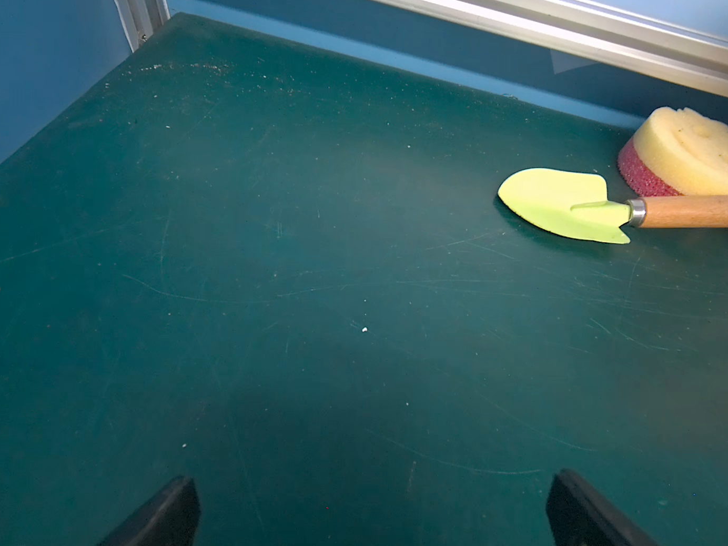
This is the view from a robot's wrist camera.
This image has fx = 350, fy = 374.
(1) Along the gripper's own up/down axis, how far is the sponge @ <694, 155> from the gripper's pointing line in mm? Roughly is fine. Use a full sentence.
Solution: The up/down offset of the sponge @ <694, 155> from the tool axis, in the gripper frame, is 44 mm up.
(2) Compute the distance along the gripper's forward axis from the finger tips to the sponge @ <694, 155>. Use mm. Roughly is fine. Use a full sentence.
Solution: Only counting the approach direction, the sponge @ <694, 155> is forward of the fingertip plane by 232 mm.
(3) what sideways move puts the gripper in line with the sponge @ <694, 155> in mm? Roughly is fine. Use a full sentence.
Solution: The lateral move that lines the hand up with the sponge @ <694, 155> is 258 mm to the right.
